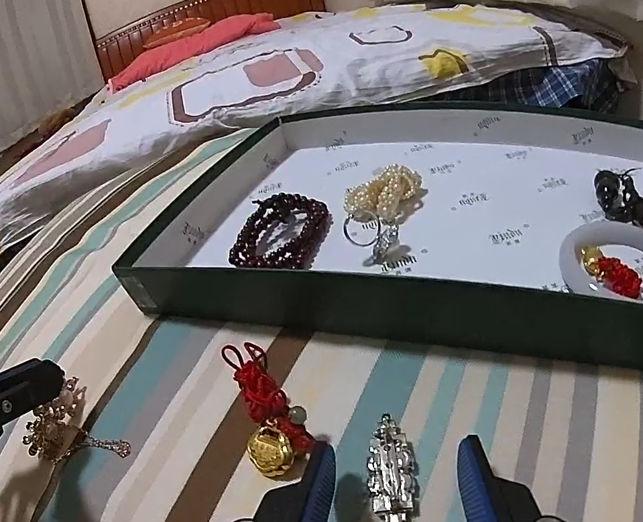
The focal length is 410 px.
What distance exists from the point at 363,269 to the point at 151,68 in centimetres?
205.9

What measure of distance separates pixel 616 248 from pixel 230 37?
2.071 metres

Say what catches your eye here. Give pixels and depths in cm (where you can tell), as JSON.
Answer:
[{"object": "white bangle", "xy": [625, 261]}, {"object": "gold lock", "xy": [267, 412], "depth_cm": 13.7}, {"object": "green box", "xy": [475, 308], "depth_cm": 13.2}, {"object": "silver brooch", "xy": [392, 486], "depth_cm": 11.1}]

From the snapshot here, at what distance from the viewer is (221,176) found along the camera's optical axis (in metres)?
0.291

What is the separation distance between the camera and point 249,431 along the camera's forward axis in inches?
5.67

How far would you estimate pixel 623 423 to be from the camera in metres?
0.104

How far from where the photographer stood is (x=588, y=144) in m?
0.252

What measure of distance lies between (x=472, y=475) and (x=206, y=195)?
245 mm

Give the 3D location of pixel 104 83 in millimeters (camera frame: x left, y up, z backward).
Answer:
(1333, 1134, -2086)

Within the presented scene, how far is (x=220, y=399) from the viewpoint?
0.526 ft

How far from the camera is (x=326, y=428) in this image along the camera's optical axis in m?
0.137

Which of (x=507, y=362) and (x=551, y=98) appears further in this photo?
(x=551, y=98)

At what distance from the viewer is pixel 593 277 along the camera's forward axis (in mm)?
154

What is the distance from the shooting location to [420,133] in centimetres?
30.8

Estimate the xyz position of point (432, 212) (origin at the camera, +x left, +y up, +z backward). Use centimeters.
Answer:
(-6.2, 2.9, -22.9)

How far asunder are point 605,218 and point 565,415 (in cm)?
13.5

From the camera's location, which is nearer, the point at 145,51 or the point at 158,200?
the point at 158,200

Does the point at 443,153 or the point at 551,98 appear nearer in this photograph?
the point at 443,153
